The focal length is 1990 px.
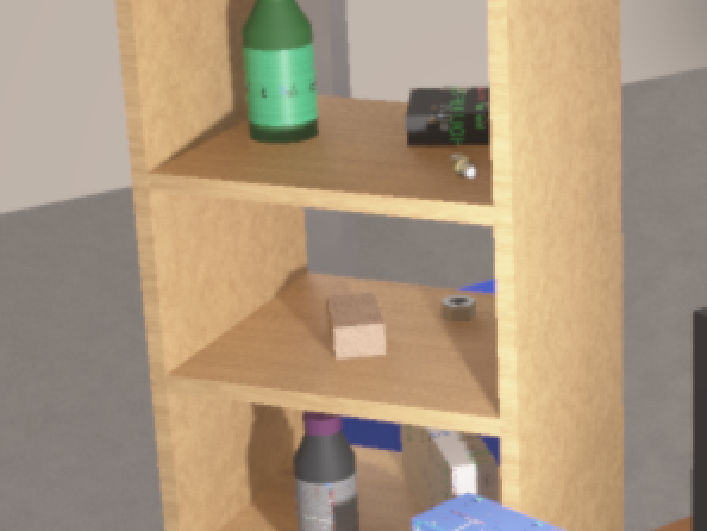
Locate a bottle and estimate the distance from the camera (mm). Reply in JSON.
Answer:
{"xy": [327, 494], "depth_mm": 1580}

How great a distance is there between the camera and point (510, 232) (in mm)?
1401

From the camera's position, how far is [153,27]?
59.25 inches

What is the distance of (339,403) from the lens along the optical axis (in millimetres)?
1512

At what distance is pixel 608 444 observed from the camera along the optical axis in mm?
1657

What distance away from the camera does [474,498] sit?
1429 mm

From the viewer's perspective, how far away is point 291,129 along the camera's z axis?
61.95 inches

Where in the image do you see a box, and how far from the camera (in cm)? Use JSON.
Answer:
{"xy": [448, 117], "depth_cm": 154.1}

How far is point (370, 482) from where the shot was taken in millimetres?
1744
